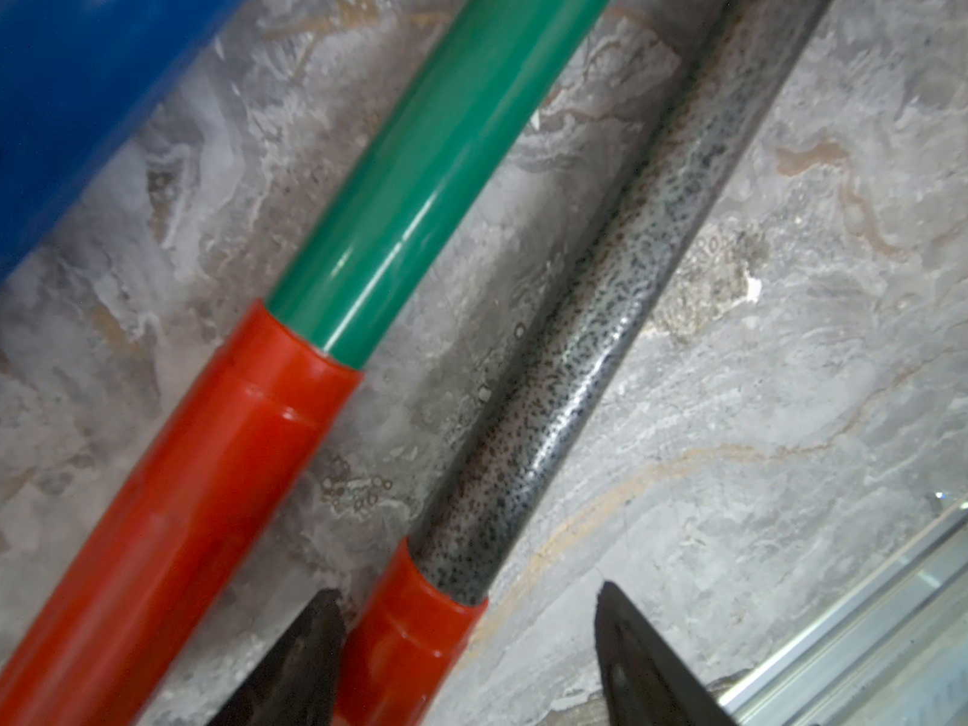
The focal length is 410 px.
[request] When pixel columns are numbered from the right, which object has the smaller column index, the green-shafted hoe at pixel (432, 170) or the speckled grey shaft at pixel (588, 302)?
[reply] The speckled grey shaft.
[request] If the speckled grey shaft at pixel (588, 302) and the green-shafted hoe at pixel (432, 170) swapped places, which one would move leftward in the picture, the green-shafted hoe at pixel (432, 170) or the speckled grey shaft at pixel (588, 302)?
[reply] The speckled grey shaft.
